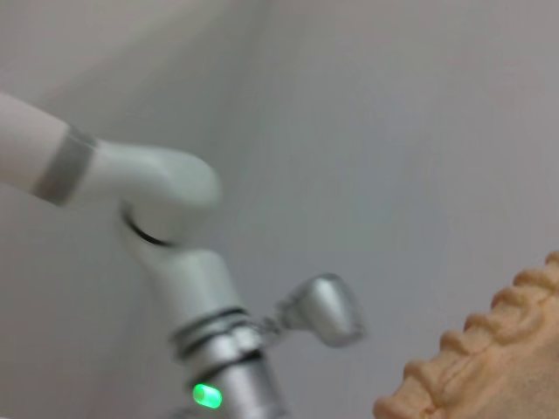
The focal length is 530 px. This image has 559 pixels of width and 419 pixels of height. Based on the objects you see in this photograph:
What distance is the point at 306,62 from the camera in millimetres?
820

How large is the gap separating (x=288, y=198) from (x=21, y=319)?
19.76 inches

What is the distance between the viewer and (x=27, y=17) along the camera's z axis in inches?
29.44

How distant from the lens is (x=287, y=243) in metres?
0.774

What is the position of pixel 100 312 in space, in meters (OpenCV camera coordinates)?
(-0.331, 0.184, 0.956)

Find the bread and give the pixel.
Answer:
(489, 366)

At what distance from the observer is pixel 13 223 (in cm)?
86.9

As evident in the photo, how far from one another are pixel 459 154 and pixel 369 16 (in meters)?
0.258

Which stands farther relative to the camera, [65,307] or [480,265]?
[65,307]

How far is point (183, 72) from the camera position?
0.855 metres

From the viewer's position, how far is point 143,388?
1.012 meters

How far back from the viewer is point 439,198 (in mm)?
689

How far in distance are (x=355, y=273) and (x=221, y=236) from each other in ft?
0.756

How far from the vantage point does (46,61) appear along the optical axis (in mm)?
773

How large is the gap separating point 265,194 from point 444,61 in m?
0.314

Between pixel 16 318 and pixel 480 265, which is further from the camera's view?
pixel 16 318

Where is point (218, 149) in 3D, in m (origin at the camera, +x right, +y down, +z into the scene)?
(-0.110, -0.101, 0.875)
